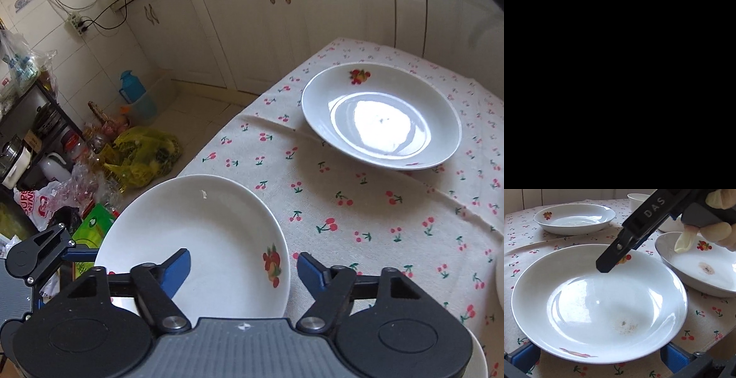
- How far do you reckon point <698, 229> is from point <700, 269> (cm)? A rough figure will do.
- roughly 12 cm
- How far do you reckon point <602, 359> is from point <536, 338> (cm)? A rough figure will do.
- roughly 5 cm
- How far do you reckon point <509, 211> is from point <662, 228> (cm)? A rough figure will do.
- roughly 64 cm
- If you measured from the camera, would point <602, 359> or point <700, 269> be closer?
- point <602, 359>
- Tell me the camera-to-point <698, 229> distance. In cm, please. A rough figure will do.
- roughly 18 cm
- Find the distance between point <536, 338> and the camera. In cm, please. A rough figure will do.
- roughly 13 cm
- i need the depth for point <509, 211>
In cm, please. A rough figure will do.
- roughly 64 cm
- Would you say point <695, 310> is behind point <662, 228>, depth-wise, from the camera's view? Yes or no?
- no
